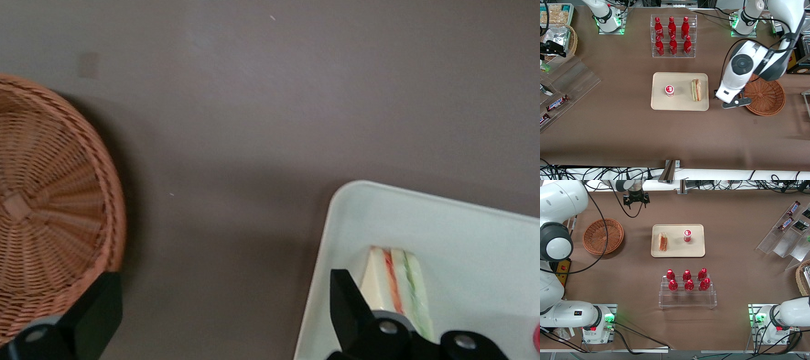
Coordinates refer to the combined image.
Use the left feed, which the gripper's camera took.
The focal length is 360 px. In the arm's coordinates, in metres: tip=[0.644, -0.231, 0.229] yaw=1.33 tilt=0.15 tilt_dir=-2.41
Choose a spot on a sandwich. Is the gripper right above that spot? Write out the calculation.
Sandwich: pixel (398, 282)
Going straight down, the gripper lands at: (263, 175)
Offset right in the picture ≈ 0.138 m
Offset up in the picture ≈ -0.103 m
Picture right, in the arm's axes = (cos(yaw), sin(yaw)) = (cos(1.33), sin(1.33)) = (0.238, 0.971)
Picture up, in the arm's axes = (-sin(yaw), cos(yaw)) = (-0.971, 0.238)
Move = offset right × picture right + offset up × picture up = 0.138 × (0.238, 0.971) + (-0.103) × (-0.971, 0.238) = (0.133, 0.109) m
Goal = tip + move = (0.644, -0.231) + (0.133, 0.109) = (0.777, -0.122) m
Length of the move = √(0.133² + 0.109²) = 0.172 m
Lined up (within 0.02 m)? 0.172 ≥ 0.02, so no
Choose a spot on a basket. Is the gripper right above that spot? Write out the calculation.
Basket: pixel (28, 212)
Going straight down, the gripper lands at: (263, 175)
Offset right in the picture ≈ -0.271 m
Offset up in the picture ≈ -0.043 m
Picture right, in the arm's axes = (cos(yaw), sin(yaw)) = (cos(1.33), sin(1.33)) = (0.238, 0.971)
Picture up, in the arm's axes = (-sin(yaw), cos(yaw)) = (-0.971, 0.238)
Move = offset right × picture right + offset up × picture up = -0.271 × (0.238, 0.971) + (-0.043) × (-0.971, 0.238) = (-0.023, -0.273) m
Goal = tip + move = (0.644, -0.231) + (-0.023, -0.273) = (0.621, -0.504) m
Length of the move = √((-0.023)² + (-0.273)²) = 0.274 m
Lined up (within 0.02 m)? 0.274 ≥ 0.02, so no
